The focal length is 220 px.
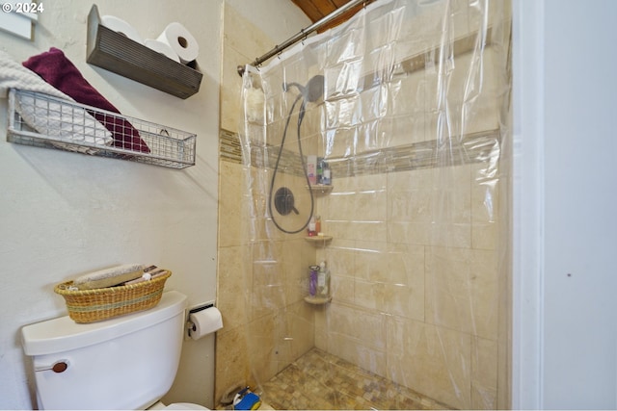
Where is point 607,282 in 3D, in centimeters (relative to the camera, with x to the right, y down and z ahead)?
(43, 11, 32)

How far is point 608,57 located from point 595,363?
17.4 inches

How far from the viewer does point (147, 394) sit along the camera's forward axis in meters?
0.72

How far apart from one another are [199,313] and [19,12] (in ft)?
3.79

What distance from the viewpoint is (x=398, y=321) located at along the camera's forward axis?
45.6 inches

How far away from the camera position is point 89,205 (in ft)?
2.50

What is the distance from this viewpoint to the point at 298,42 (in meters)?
1.16

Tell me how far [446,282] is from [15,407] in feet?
4.69

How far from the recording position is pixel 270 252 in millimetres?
1271

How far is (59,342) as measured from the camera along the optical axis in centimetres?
58

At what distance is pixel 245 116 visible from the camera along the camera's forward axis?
1.21 metres

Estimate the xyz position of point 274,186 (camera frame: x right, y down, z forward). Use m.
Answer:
(-0.19, -0.11, 1.26)

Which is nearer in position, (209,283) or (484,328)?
(484,328)

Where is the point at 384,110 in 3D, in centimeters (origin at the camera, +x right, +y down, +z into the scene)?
(35, -44, 102)

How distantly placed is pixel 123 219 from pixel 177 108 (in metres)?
0.52

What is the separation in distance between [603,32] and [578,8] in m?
0.05

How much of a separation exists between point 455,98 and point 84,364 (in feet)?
4.68

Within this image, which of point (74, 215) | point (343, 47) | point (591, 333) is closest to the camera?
point (591, 333)

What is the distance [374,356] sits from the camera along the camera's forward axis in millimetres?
1207

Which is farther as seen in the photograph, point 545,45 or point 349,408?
point 349,408

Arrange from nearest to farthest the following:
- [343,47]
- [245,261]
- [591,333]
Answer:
[591,333] → [343,47] → [245,261]

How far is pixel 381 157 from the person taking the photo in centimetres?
114

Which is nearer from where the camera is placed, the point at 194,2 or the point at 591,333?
the point at 591,333
